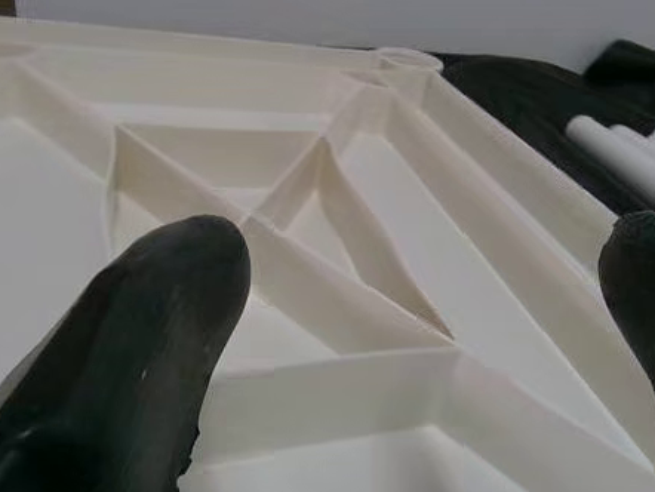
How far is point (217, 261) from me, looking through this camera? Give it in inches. 3.5
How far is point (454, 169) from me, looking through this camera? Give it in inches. 11.8
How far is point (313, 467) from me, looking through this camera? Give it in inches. 6.9
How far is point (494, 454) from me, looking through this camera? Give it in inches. 7.1
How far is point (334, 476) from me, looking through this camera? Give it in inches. 6.8
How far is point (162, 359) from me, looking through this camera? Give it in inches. 2.8
